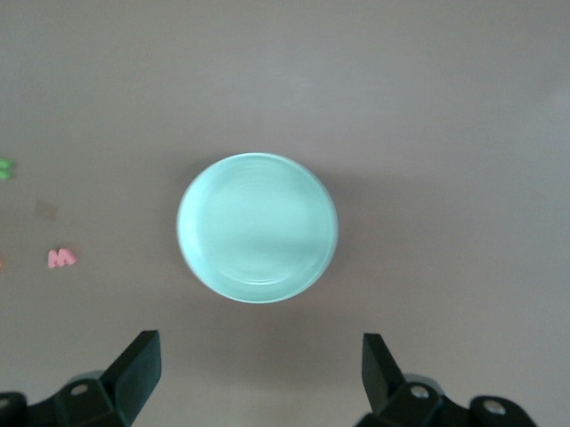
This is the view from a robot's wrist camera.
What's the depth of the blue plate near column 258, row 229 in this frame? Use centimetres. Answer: 45.6 cm
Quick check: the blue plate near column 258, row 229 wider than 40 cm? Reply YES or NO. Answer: NO
